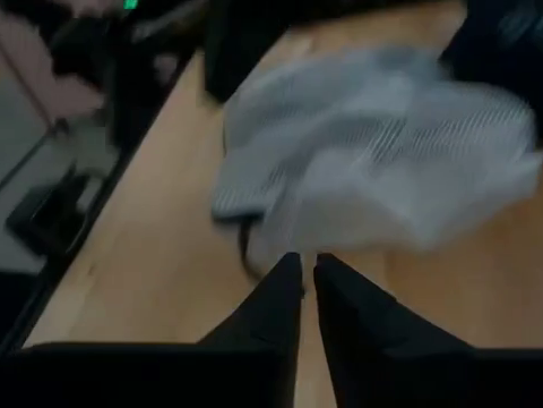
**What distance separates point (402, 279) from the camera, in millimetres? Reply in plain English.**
Point (402, 279) lies at roughly 224 mm from the camera.

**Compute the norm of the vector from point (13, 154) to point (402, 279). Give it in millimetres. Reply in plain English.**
The straight-line distance between point (13, 154) and point (402, 279) is 2987 mm.

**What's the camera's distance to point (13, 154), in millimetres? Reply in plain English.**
In camera coordinates, point (13, 154) has a depth of 2516 mm.

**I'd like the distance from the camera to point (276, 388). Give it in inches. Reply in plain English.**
From the viewpoint of this photo, point (276, 388) is 1.5 in away.

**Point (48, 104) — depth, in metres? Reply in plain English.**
Seen from the camera, point (48, 104) lies at a depth of 2.649 m.

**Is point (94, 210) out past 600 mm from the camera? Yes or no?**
No.

